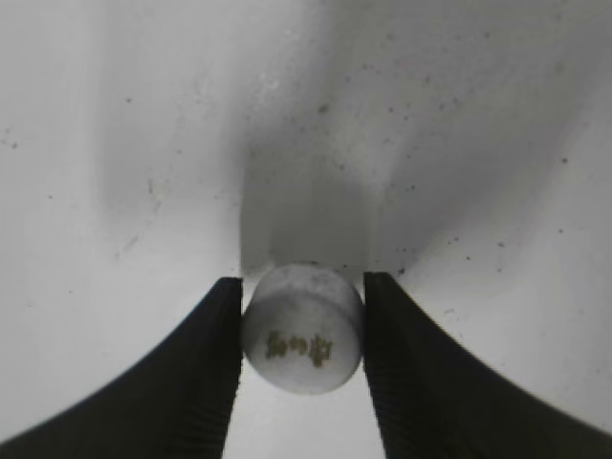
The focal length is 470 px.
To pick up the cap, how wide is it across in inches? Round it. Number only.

1

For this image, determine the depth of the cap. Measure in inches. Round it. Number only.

4

